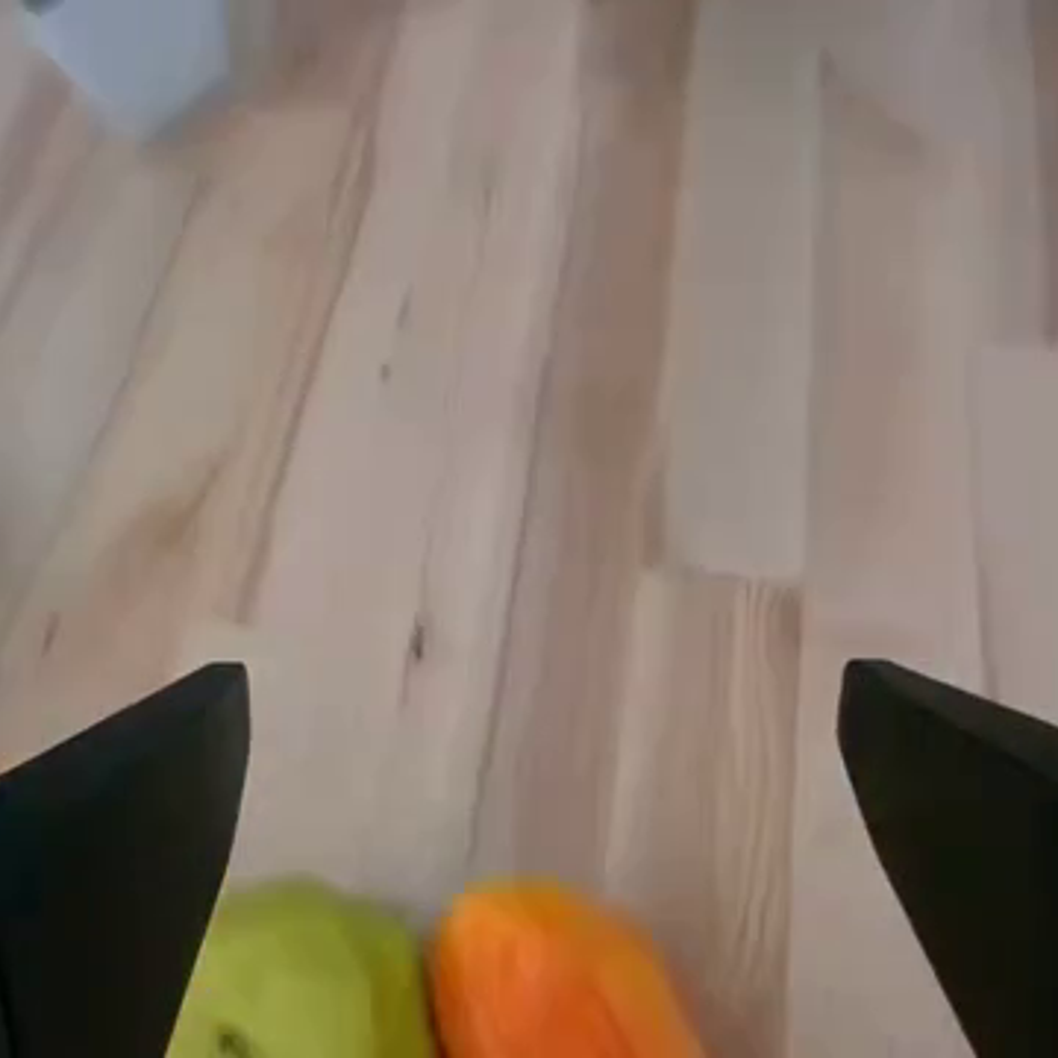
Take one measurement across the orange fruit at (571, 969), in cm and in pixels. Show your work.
Real span ≈ 4.9 cm
Endpoints: (430, 969), (665, 969)
Apparent span = 665 − 430 = 235 px
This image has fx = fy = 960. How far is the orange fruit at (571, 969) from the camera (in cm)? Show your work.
Depth = focal length × real span / apparent span = 960 × 4.9 / 235 = 20.0 cm
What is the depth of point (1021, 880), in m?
0.078
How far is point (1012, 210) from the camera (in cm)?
29.9
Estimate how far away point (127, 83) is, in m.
0.371
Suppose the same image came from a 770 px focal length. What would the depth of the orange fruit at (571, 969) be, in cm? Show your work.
Depth = focal length × real span / apparent span = 770 × 4.9 / 235 = 16.1 cm
